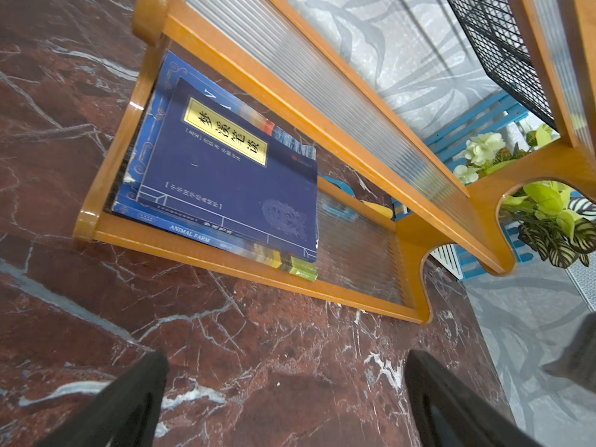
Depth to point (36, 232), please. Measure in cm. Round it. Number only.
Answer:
16
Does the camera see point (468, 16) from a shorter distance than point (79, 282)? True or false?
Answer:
False
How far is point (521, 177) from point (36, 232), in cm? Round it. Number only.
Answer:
56
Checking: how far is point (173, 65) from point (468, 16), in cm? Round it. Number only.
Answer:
44
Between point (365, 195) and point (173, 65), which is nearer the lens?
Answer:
point (173, 65)
